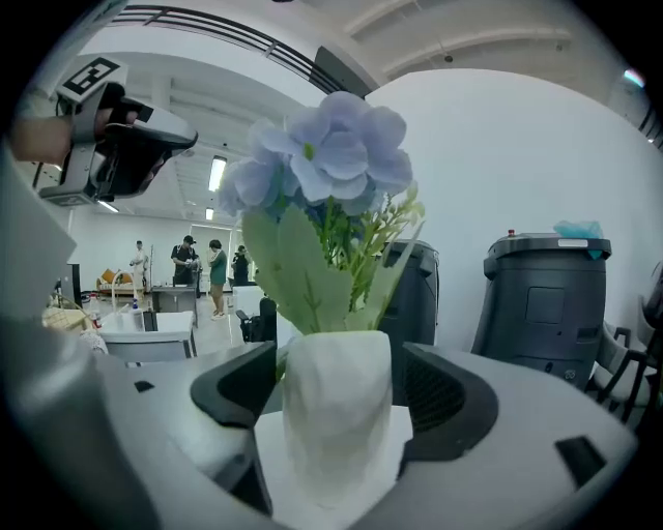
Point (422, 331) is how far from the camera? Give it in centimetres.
71.1 cm
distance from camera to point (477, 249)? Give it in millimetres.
992 mm
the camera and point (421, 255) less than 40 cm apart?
no
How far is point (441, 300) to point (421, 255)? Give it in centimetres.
79.0 cm
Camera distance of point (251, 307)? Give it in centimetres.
347.7 cm
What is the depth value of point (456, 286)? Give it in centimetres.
110.6 cm
